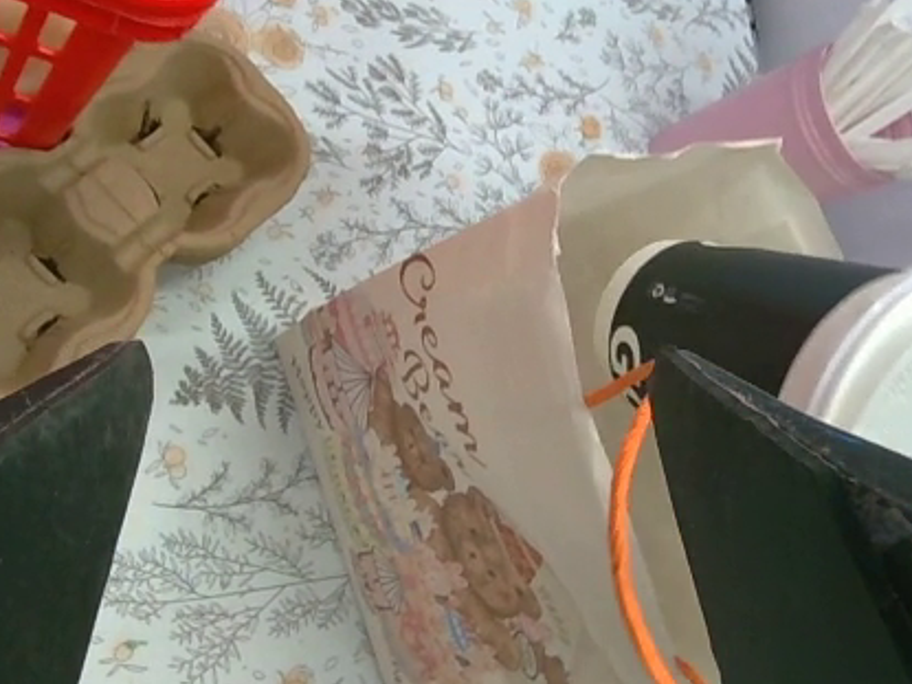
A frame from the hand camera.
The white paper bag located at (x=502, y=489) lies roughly 17.1 cm from the fingertips.
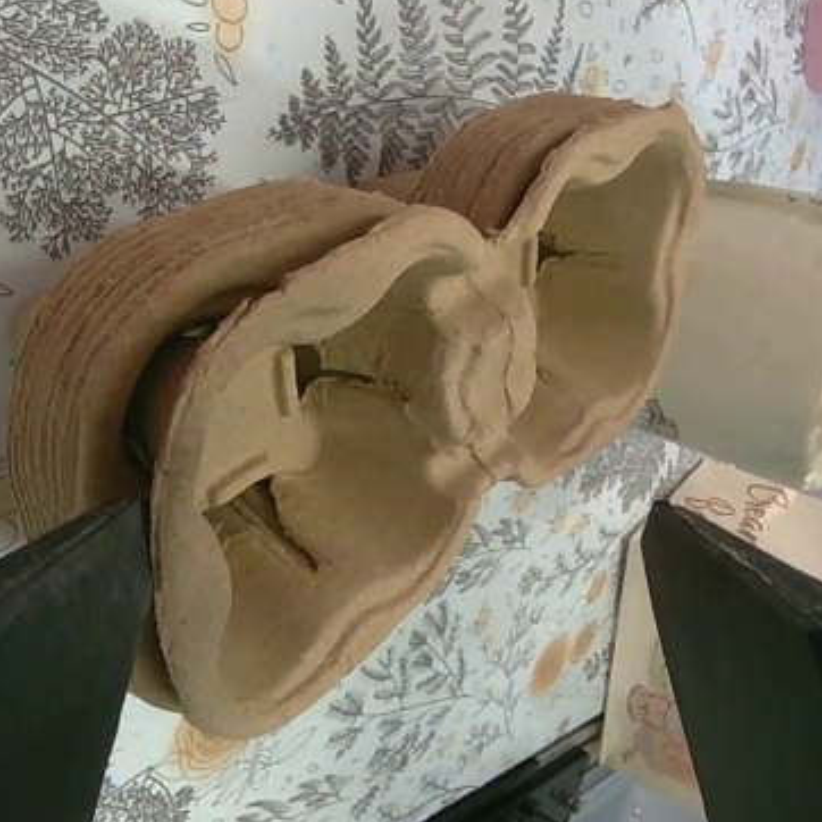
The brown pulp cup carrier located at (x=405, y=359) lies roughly 6.9 cm from the fingertips.
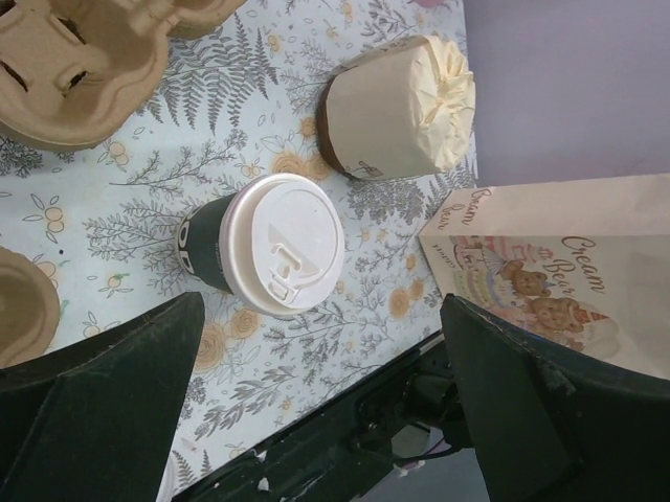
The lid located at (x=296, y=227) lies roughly 10.8 cm from the fingertips.
